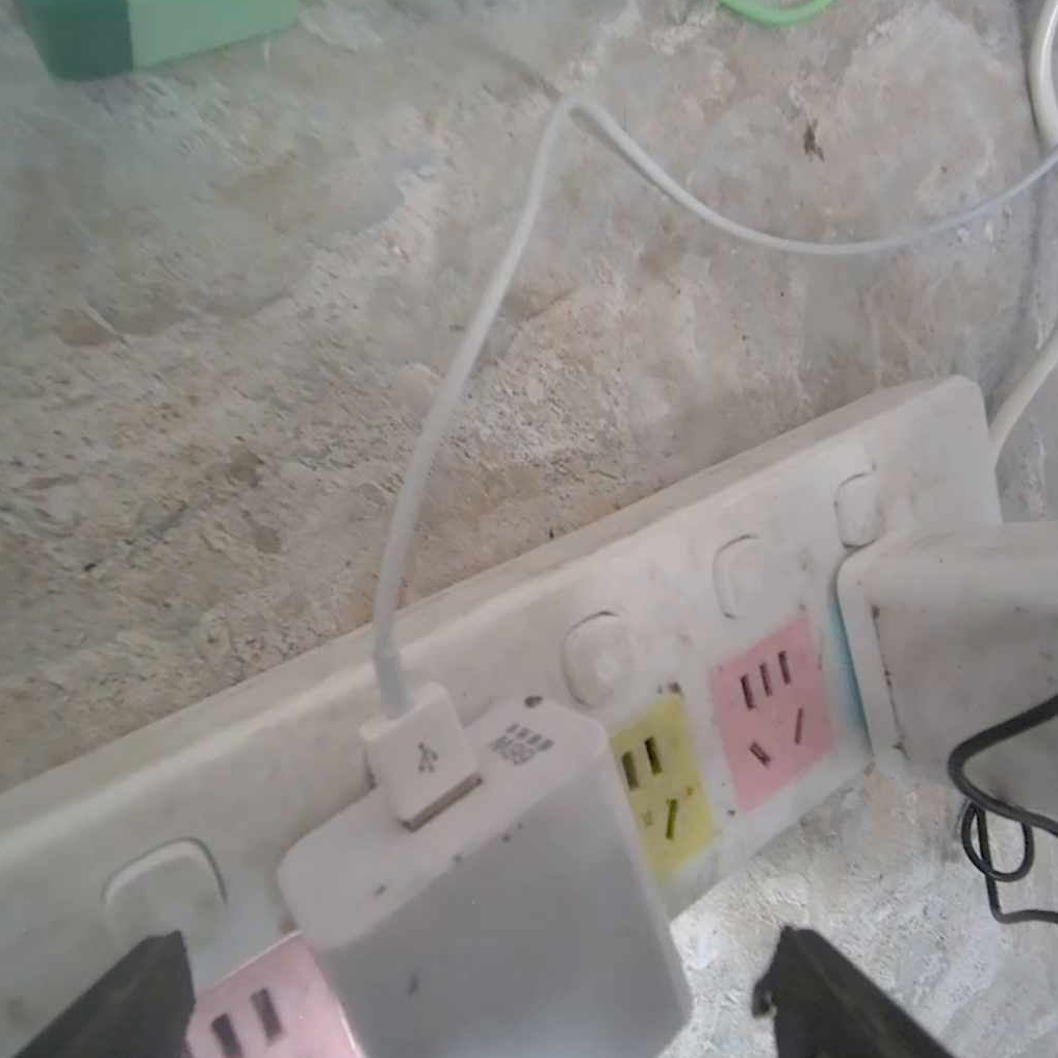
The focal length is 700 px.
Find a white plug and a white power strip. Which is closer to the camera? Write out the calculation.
White plug: pixel (490, 932), depth ≈ 9.2 cm
White power strip: pixel (651, 552), depth ≈ 13.9 cm
Depths: 9.2 < 13.9
Closer to the camera: white plug
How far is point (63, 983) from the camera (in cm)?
9.4
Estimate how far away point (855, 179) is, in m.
0.206
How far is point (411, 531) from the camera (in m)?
0.145
